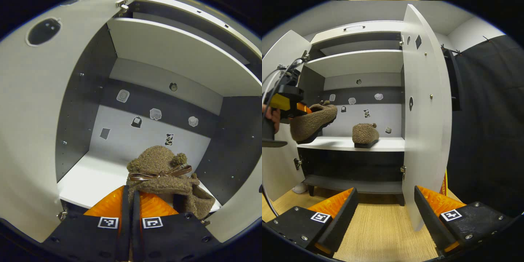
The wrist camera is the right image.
Tell me: the cabinet back wall at x=366, y=109 or pixel x=302, y=182, which is nearer the camera? Answer: Pixel x=302, y=182, I think.
i need the depth for pixel x=337, y=74 Answer: Looks like 617 millimetres.
Depth to pixel x=384, y=181, please. Answer: Pixel x=384, y=181 sits about 485 millimetres away.
